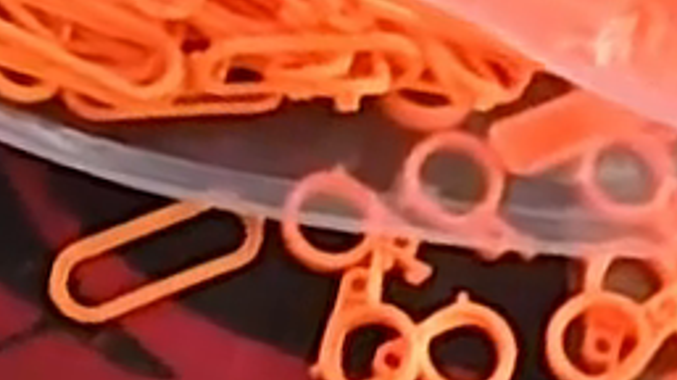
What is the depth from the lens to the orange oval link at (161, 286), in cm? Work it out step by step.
Edge pixels: (51, 303), (263, 219)
Actual size across the line of sight ≈ 5.5 cm
Size in the image = sqrt((263 - 51)^2 + (303 - 219)^2) = 228 px
Focal length ≈ 1730 px
Depth = focal length * actual size / size in the image = 1730 * 5.5 / 228 = 41.7 cm
